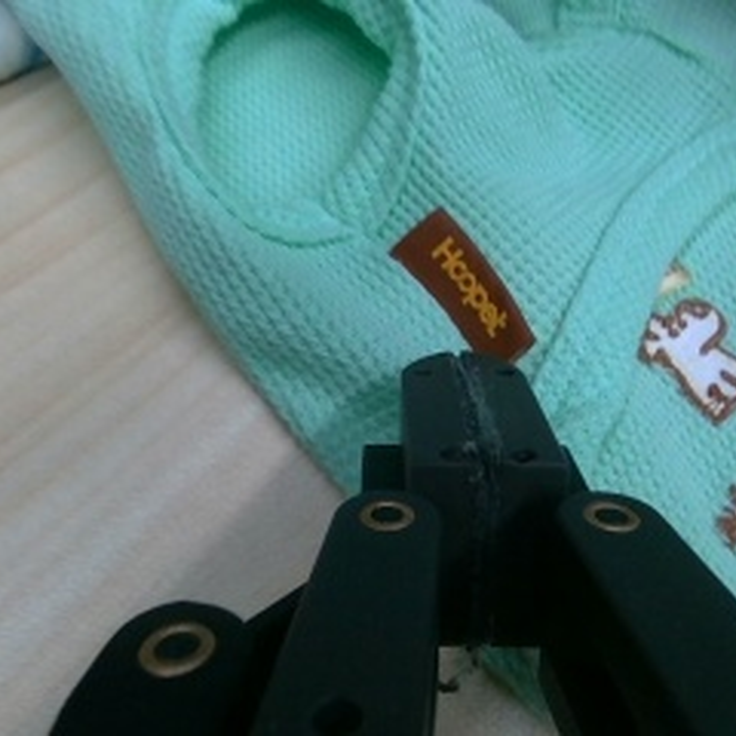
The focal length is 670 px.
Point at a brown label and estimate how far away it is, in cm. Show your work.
Position in the image: (461, 286)
Edge pixels: (446, 309), (493, 270)
Apparent size = √((493 − 446)² + (309 − 270)²) = 61 px
True size ≈ 1.0 cm
Depth = focal length × true size ÷ apparent size = 670 × 1.0 ÷ 61 = 11.0 cm
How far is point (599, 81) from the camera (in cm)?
16.1
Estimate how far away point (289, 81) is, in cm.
14.6
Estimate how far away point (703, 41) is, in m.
0.171
